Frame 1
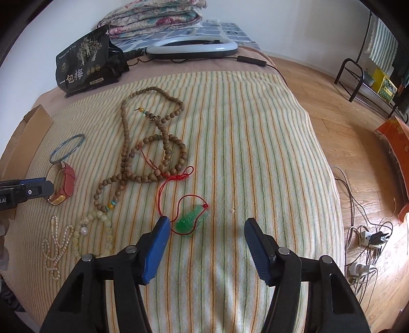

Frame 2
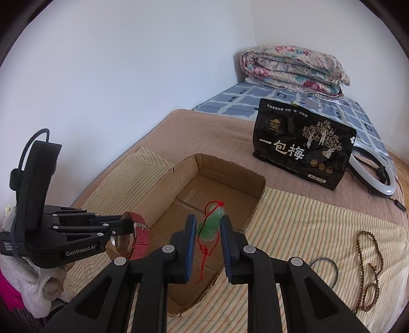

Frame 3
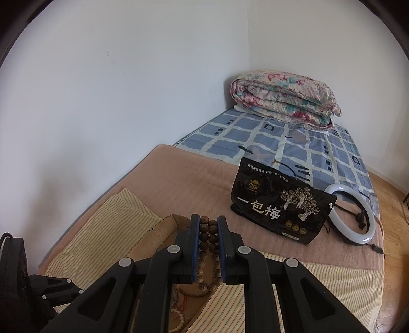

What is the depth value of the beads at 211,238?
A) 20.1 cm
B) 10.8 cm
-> B)
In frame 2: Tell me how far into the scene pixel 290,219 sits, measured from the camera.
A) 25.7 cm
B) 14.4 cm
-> A)
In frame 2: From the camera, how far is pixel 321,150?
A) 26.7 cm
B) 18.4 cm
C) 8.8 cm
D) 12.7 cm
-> A)
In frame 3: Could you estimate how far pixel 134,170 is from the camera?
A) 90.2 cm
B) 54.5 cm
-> B)
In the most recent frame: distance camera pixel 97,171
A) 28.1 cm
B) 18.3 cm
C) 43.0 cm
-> C)
